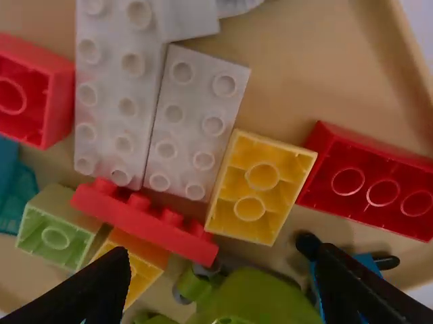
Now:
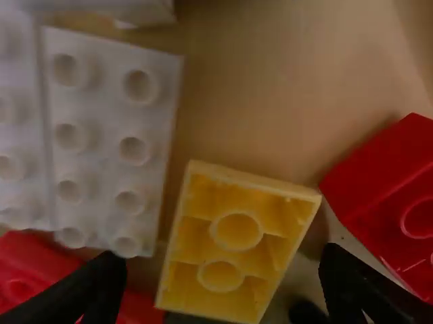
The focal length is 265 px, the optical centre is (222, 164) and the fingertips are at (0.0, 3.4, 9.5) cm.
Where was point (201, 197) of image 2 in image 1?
[241, 154]
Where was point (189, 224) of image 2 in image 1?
[231, 173]
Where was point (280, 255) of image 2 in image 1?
[289, 195]
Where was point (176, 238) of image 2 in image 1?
[223, 182]
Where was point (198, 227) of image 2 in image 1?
[236, 175]
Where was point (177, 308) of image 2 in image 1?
[219, 231]
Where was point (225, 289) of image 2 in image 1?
[251, 218]
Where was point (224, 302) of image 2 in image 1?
[249, 229]
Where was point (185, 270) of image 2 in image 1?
[224, 205]
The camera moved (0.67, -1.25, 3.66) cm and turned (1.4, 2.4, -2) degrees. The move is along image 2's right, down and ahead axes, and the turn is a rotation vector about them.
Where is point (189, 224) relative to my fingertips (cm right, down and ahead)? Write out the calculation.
Same point in image 1: (231, 173)
Lens distortion: small
Corrected for the turn = (231, 173) rotated by (-1.4, -2.4, 2) degrees = (219, 180)
Shift in y = 180 - 224 = -44 px
Pixels from centre = 180 - 164 = 16 px
Depth = (focal length * move down - pixels from centre * move ahead) / shift = (265 * (-1.25) - 16 * 3.66) / (-44) = (-331.25 - 58.56) / (-44) = -389.81 / (-44) = 8.9 cm
Right of the camera = (x - centre x) * depth / focal length = (189 - 222) * 8.9 / 265 = -1.1 cm
Down from the camera = (y - centre y) * depth / focal length = (224 - 164) * 8.9 / 265 = 2.0 cm
From the fingertips = (right, down, depth) - fingertips = (-1.1, 2.0, 8.9) - (0.0, 3.4, 9.5) = (-1.1, -1.4, -0.6) cm
Between the fingers? maybe
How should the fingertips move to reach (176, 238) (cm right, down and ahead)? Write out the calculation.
Same point in image 1: (223, 182)
Lens distortion: small
Corrected for the turn = (223, 182) rotated by (-1.4, -2.4, 2) degrees = (211, 188)
Shift in y = 188 - 238 = -50 px
Pixels from centre = 188 - 164 = 24 px
Depth = (focal length * move down - pixels from centre * move ahead) / shift = (265 * (-1.25) - 24 * 3.66) / (-50) = (-331.25 - 87.84) / (-50) = -419.09 / (-50) = 8.4 cm
Right of the camera = (x - centre x) * depth / focal length = (176 - 222) * 8.4 / 265 = -1.5 cm
Down from the camera = (y - centre y) * depth / focal length = (238 - 164) * 8.4 / 265 = 2.3 cm
From the fingertips = (right, down, depth) - fingertips = (-1.5, 2.3, 8.4) - (0.0, 3.4, 9.5) = (-1.5, -1.1, -1.1) cm
Between the fingers? maybe
